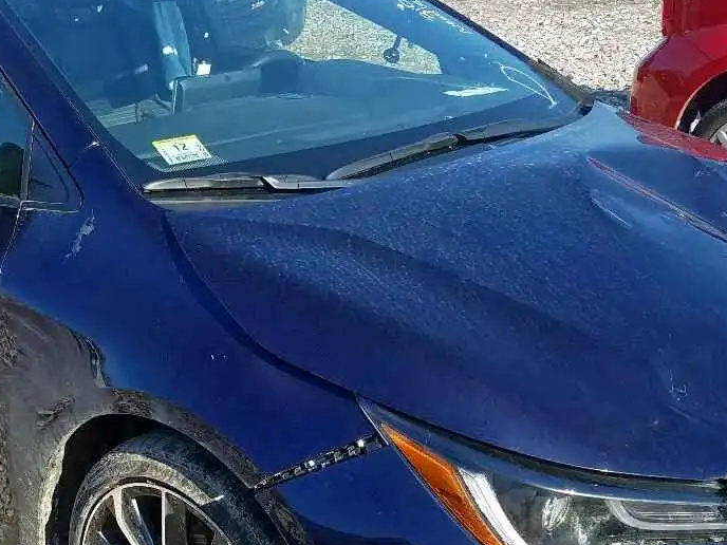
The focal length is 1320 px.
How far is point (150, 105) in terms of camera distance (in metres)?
2.93

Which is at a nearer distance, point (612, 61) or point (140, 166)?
point (140, 166)

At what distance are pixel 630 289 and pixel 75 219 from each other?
43.0 inches

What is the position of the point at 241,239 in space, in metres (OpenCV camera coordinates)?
(-0.23, -0.06, 2.53)

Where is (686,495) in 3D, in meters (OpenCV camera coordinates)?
(0.51, 0.36, 2.14)

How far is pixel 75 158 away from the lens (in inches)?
106

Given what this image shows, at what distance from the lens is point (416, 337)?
2294 millimetres

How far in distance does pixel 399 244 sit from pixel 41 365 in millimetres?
765

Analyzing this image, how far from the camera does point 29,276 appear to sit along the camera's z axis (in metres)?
2.67

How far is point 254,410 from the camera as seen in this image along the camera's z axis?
230 centimetres

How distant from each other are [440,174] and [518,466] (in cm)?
93

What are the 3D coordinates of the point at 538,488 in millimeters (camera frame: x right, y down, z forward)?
(276, 344, 2119)

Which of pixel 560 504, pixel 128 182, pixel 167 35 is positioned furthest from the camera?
pixel 167 35

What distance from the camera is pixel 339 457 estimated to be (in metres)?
2.21

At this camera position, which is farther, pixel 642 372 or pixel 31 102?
pixel 31 102

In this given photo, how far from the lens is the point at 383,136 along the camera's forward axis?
308 cm

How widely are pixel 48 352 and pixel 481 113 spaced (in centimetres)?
129

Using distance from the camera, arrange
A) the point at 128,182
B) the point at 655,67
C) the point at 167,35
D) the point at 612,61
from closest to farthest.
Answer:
the point at 128,182, the point at 167,35, the point at 655,67, the point at 612,61

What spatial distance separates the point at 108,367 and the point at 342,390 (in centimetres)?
52

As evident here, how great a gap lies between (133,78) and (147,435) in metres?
0.88

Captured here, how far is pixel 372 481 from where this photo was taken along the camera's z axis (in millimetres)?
2174

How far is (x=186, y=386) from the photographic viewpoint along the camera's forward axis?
2379 mm

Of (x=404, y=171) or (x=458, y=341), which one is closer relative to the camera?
(x=458, y=341)
